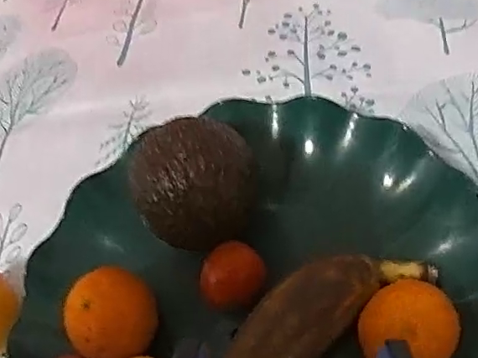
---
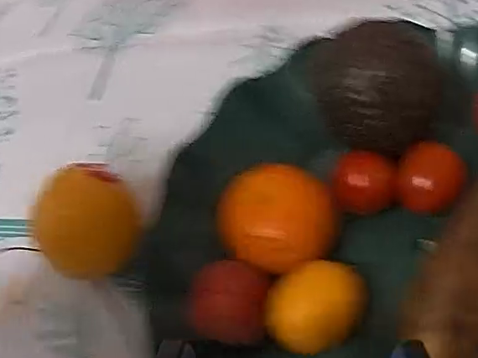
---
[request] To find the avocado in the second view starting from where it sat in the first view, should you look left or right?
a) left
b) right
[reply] b
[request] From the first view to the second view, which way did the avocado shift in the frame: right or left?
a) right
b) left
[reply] a
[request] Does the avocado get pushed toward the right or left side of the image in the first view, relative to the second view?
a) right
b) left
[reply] b
